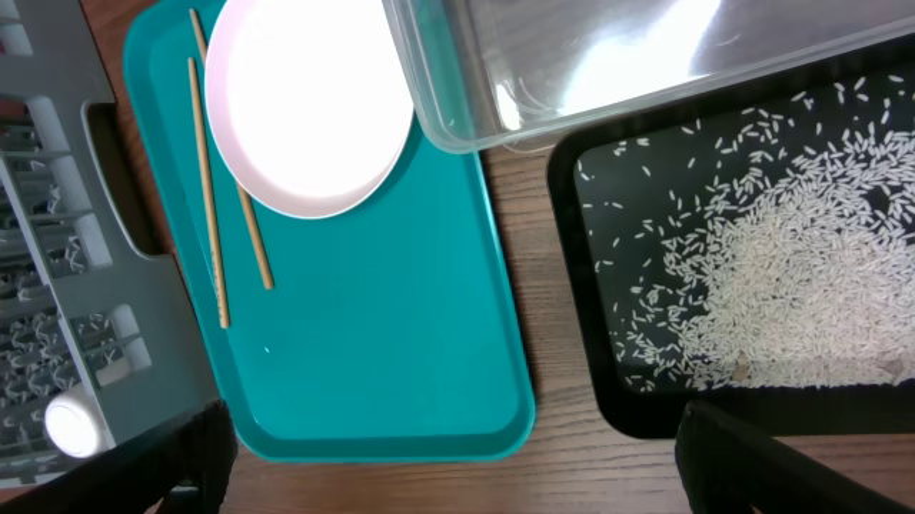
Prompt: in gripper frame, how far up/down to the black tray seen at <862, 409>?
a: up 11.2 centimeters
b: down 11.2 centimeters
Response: b

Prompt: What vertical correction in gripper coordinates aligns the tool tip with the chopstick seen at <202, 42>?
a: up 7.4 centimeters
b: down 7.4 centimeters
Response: a

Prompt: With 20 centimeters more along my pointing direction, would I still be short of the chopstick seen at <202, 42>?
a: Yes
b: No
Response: a

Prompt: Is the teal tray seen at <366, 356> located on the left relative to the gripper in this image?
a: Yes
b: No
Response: a

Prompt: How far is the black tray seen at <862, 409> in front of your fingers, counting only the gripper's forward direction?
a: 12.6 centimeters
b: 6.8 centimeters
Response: a

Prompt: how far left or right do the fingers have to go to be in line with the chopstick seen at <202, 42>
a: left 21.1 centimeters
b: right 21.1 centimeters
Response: a

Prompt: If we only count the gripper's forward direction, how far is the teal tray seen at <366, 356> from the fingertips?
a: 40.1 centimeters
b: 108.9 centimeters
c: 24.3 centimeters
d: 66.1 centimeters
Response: c

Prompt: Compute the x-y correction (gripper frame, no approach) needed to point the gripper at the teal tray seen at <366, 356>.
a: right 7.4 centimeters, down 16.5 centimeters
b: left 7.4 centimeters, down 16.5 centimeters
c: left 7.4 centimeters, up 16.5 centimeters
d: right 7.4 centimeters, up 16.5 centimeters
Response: b

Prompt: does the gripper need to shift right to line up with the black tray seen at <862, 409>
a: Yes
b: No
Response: a

